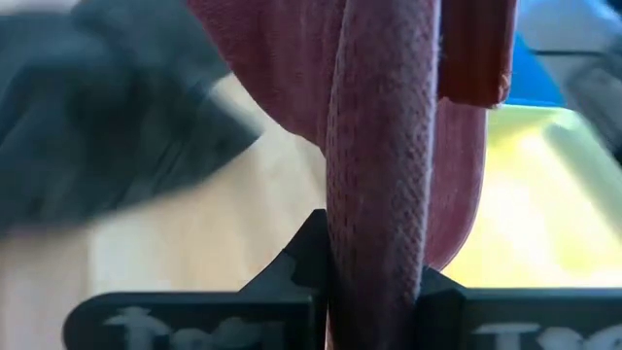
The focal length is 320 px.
In camera coordinates, the surface at (61, 160) has a depth of 0.21 m.
Between the surface at (142, 214) and the surface at (437, 227), the one that comes first in depth is the surface at (437, 227).
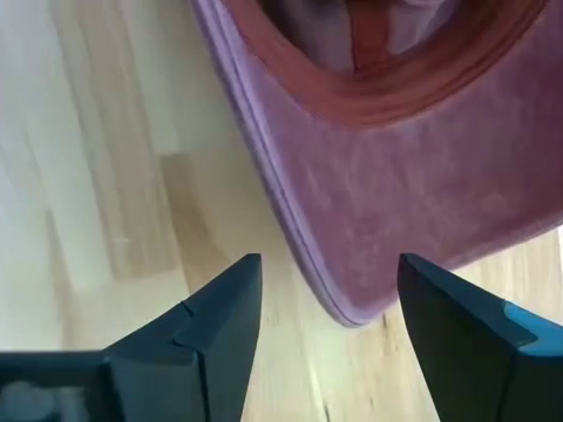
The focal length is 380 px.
In camera coordinates, the surface at (112, 311) has a depth of 0.16 m.
Between the surface at (545, 62) and the surface at (442, 346), the one that comes first in depth is the surface at (442, 346).
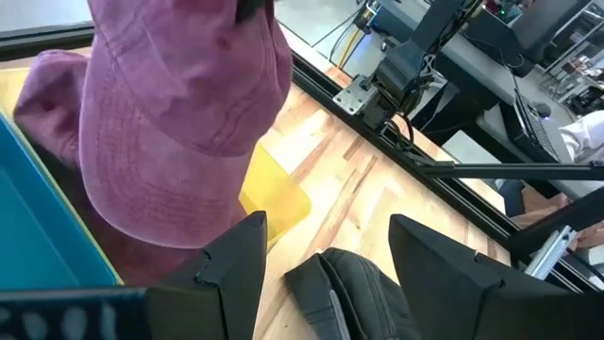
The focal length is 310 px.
In camera coordinates, the surface at (52, 166) has a depth of 0.24 m.
Between the surface at (446, 320) and the surface at (131, 192), the one that comes first in depth is the surface at (446, 320).
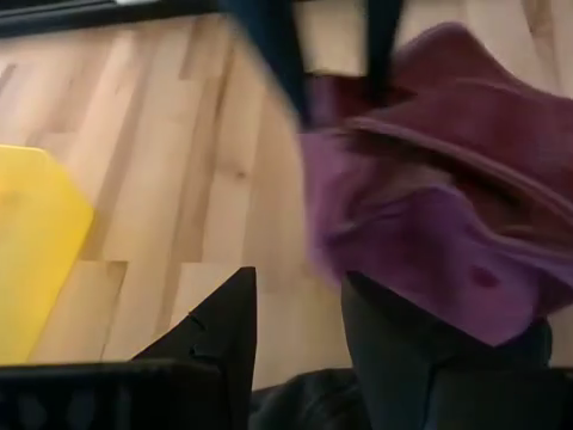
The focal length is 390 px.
In camera coordinates, the surface at (356, 23) has a depth of 0.37 m.
Between the surface at (324, 110) and the surface at (128, 241), the one that comes first in depth is the surface at (324, 110).
